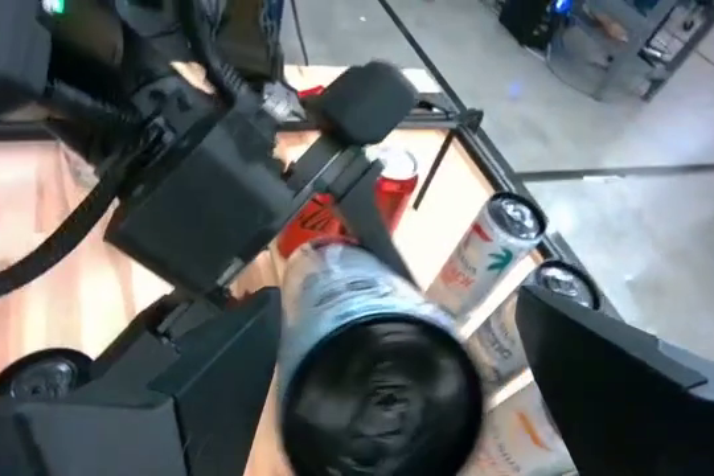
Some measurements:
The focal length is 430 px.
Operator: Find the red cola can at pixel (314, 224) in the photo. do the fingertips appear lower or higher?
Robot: Lower.
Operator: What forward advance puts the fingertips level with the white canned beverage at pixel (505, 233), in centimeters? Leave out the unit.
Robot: 23.5
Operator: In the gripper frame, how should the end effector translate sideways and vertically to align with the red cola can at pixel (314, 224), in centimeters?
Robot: left: 6.3 / down: 7.6
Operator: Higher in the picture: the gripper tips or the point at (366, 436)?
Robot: The gripper tips.
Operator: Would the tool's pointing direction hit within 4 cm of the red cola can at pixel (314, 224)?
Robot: No.
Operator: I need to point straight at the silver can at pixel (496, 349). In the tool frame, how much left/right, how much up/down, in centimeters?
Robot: right: 9.7 / down: 16.4
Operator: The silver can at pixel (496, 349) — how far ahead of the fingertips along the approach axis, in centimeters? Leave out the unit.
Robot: 21.2
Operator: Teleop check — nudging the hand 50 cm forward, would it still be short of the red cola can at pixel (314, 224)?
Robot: No.
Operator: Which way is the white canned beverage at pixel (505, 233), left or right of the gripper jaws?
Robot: right
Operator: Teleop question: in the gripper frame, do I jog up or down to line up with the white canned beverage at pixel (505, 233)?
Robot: down
